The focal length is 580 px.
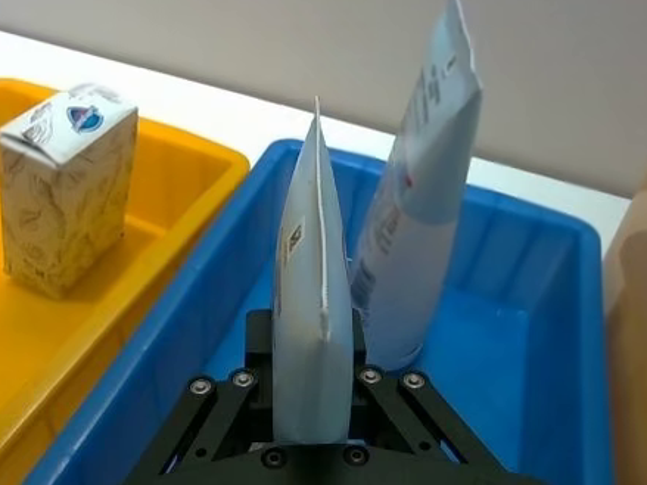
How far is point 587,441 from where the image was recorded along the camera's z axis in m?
0.197

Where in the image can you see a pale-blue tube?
(423, 187)

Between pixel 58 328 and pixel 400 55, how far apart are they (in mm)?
288

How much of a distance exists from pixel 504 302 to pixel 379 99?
0.195 meters

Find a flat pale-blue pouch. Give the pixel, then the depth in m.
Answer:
[308,305], 0.120 m

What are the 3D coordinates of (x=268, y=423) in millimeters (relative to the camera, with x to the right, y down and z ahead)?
(-14, 45, 141)

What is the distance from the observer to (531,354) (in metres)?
0.283

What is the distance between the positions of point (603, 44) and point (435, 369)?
23.0cm

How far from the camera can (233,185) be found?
27.3 centimetres

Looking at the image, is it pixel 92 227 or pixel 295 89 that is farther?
pixel 295 89

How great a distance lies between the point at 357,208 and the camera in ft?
0.987

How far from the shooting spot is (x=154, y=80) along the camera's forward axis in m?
0.468

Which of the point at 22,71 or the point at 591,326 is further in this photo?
the point at 22,71

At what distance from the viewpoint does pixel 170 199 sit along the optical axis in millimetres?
314

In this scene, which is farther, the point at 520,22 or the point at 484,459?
the point at 520,22

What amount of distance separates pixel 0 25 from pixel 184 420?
51.1 centimetres

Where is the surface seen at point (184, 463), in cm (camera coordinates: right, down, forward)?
(-3.0, 4.7, 12.1)

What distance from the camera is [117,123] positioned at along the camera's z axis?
0.759 feet

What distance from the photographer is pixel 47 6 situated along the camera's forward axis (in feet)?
1.577
